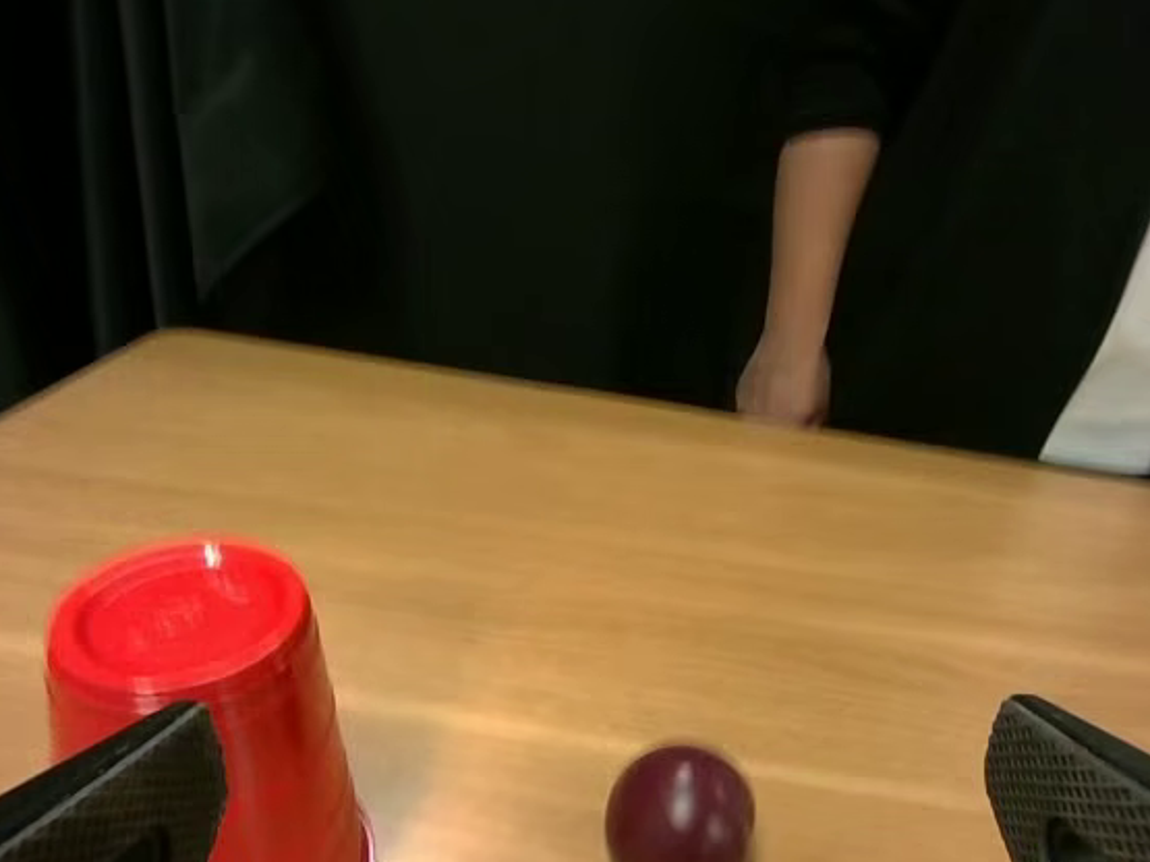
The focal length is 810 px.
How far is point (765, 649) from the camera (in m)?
0.399
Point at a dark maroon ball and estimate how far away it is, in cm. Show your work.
Position in the image: (680, 815)
Endpoints: (606, 827), (753, 827)
Apparent span = 753 - 606 = 147 px
Real span ~ 4.8 cm
Distance from the camera = focal length * real span / apparent span = 810 * 4.8 / 147 = 26.4 cm
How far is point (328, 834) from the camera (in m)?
0.237
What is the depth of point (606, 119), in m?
0.608
